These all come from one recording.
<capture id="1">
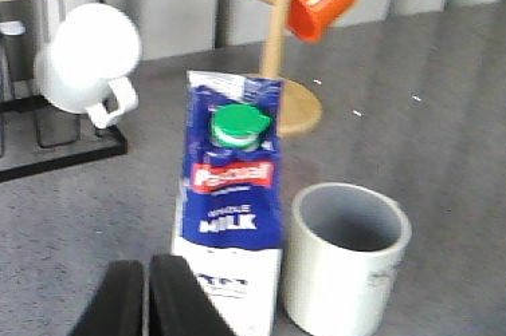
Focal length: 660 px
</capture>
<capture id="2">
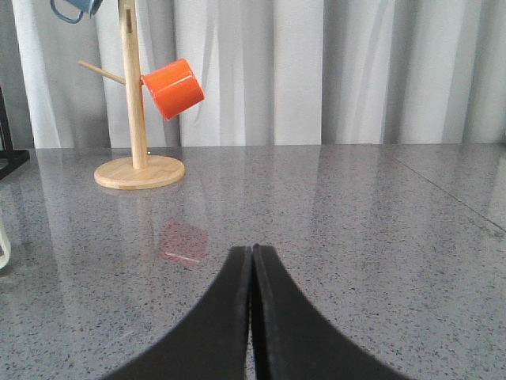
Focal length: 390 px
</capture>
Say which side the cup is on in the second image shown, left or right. left
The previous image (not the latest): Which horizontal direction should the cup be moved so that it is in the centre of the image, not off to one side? left
